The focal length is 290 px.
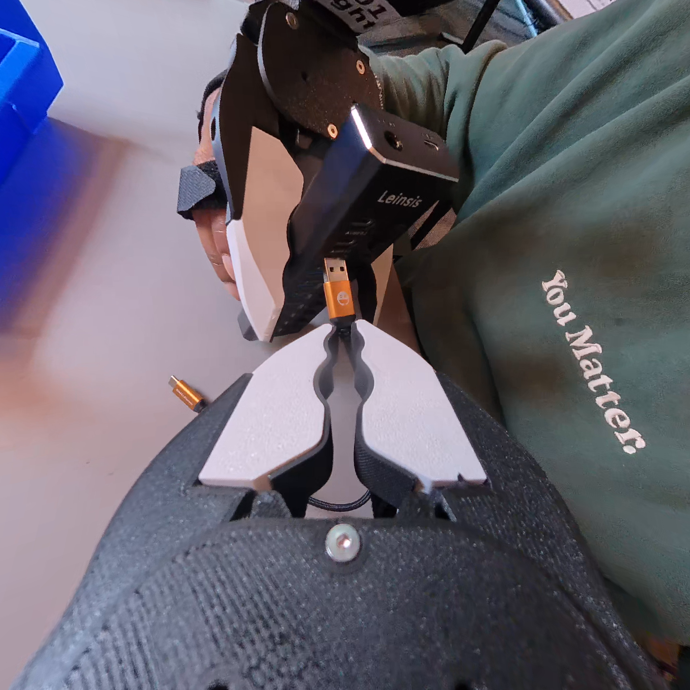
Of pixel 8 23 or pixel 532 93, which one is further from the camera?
pixel 532 93

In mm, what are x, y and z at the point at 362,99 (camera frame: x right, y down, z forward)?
(9, -129, 153)

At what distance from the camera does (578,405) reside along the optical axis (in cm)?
20.3

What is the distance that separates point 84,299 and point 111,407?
0.082 m

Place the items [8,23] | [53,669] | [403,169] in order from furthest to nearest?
[8,23], [403,169], [53,669]

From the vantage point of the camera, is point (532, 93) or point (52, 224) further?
point (532, 93)

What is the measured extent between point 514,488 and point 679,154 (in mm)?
268

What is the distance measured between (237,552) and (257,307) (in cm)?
10.4

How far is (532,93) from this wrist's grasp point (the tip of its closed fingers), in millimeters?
289

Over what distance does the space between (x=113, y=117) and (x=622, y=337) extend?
17.84 inches

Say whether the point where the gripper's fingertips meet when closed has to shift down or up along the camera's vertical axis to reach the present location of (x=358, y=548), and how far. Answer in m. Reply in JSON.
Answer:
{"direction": "down", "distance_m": 0.044}

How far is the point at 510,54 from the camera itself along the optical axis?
0.269 metres

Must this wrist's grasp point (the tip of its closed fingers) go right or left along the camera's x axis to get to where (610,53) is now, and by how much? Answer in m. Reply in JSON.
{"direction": "right", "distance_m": 0.191}

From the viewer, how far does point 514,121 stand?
26.9 centimetres

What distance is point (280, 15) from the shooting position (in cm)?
12.2

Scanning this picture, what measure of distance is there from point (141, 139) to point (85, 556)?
1.083ft

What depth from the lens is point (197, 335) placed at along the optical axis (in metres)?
0.226

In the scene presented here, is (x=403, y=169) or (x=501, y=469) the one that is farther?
(x=403, y=169)

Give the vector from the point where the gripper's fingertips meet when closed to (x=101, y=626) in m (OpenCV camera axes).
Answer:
(-0.034, 0.049, -0.103)

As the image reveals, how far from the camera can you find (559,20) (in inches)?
16.57

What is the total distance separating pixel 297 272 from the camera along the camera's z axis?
0.471 feet

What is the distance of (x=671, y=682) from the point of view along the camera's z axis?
0.178 metres

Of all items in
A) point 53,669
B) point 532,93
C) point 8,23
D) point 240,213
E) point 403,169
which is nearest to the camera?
point 53,669

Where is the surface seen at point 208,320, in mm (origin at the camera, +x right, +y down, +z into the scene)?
(-110, -20, 233)

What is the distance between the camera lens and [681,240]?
178 millimetres

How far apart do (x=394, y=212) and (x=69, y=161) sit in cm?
29.0

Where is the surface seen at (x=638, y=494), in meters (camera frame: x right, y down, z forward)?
(0.182, 0.092, 0.179)
